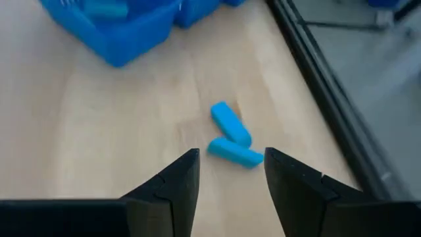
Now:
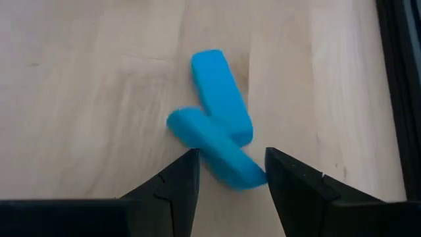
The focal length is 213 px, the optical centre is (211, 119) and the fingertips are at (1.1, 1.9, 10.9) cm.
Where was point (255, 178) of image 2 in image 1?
[261, 159]
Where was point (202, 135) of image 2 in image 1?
[228, 150]
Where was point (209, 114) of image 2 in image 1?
[230, 136]
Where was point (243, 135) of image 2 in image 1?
[248, 140]
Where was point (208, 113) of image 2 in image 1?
[229, 135]
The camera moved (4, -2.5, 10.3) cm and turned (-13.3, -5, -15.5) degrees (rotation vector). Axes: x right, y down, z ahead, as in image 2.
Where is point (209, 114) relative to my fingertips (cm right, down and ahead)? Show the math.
In image 1: (230, 136)
Lens distortion: small
Corrected for the turn = (230, 136) rotated by (13.3, 5, 15.5) degrees = (250, 94)
Shift in x = 250 - 209 = 41 px
Pixels from centre = 250 - 211 = 39 px
Depth = (focal length * move right - pixels from centre * move ahead) / shift = (213 * 4 - 39 * 10.3) / 41 = (852 - 401.7) / 41 = 450.3 / 41 = 11.0 cm
Right of the camera = (x - centre x) * depth / focal length = (209 - 211) * 11.0 / 213 = -0.1 cm
Down from the camera = (y - centre y) * depth / focal length = (114 - 119) * 11.0 / 213 = -0.3 cm
From the fingertips = (right, down, depth) - fingertips = (-0.1, -0.3, 11.0) - (1.1, 1.9, 10.9) = (-1.2, -2.2, 0.1) cm
Between the fingers? no
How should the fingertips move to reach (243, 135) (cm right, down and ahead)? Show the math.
In image 1: (248, 140)
Lens distortion: small
Corrected for the turn = (248, 140) rotated by (13.3, 5, 15.5) degrees = (267, 103)
Shift in y = 103 - 135 = -32 px
Pixels from centre = 103 - 119 = -16 px
Depth = (focal length * move down - pixels from centre * move ahead) / shift = (213 * (-2.5) - (-16) * 10.3) / (-32) = (-532.5 - (-164.8)) / (-32) = -367.7 / (-32) = 11.5 cm
Right of the camera = (x - centre x) * depth / focal length = (243 - 211) * 11.5 / 213 = 1.7 cm
Down from the camera = (y - centre y) * depth / focal length = (135 - 119) * 11.5 / 213 = 0.9 cm
From the fingertips = (right, down, depth) - fingertips = (1.7, 0.9, 11.5) - (1.1, 1.9, 10.9) = (0.6, -1.0, 0.6) cm
Between the fingers? maybe
